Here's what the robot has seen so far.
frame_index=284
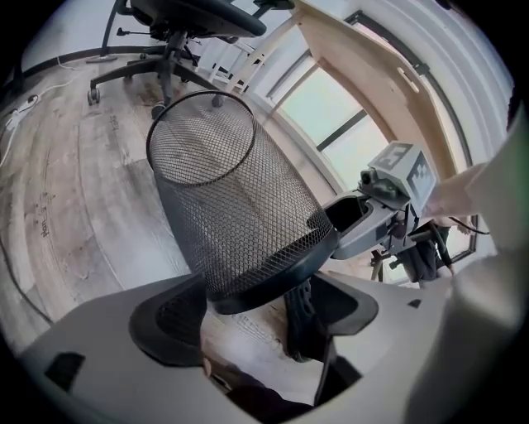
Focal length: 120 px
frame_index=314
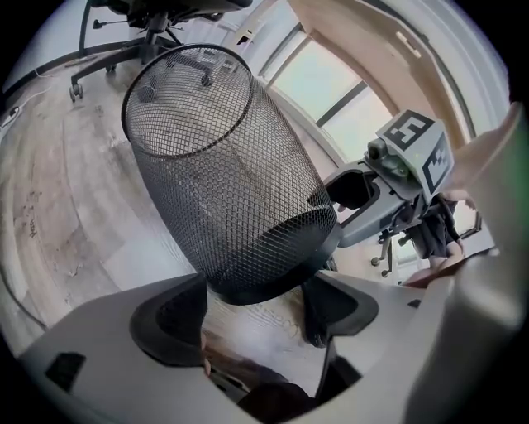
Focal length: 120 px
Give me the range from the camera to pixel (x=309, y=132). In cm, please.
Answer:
100.6 cm
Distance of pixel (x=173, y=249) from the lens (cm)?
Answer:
17.8 cm
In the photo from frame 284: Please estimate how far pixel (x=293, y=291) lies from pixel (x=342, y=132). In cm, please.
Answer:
153.5 cm
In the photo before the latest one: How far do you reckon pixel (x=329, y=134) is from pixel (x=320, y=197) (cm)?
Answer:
94.7 cm
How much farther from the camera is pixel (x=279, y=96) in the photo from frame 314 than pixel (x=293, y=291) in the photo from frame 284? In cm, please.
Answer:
62.5 cm
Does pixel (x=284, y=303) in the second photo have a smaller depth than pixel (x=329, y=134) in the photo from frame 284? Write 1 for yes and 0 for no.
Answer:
1
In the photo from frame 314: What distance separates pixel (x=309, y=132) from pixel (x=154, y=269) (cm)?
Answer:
135.3 cm
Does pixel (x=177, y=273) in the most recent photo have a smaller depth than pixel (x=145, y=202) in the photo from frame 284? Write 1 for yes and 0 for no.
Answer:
1
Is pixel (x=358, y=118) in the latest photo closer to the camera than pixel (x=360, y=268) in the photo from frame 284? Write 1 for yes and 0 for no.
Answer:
0
